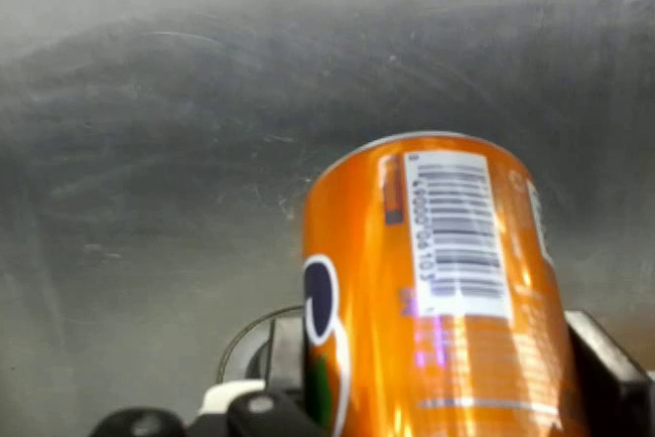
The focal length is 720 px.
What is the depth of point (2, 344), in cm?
37.8
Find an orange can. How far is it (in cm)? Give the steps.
Location: (449, 324)
Edge pixels: (305, 364), (561, 307)
Size in the image = √((561 − 305)² + (364 − 307)²) = 262 px
Physical size ≈ 5.3 cm
Distance = focal length × physical size / size in the image = 720 × 5.3 / 262 = 14.6 cm
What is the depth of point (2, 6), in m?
0.301
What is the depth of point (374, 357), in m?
0.137
